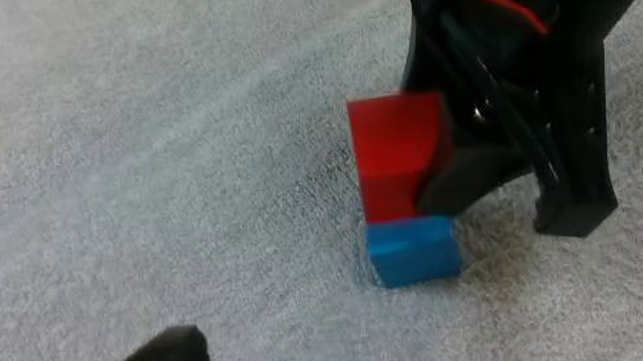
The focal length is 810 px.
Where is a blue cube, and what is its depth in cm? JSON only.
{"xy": [412, 251], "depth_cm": 35.9}
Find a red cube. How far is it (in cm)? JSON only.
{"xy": [396, 150], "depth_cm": 31.0}
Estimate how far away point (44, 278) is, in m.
0.422
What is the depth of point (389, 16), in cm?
48.9
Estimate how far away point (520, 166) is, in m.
0.297
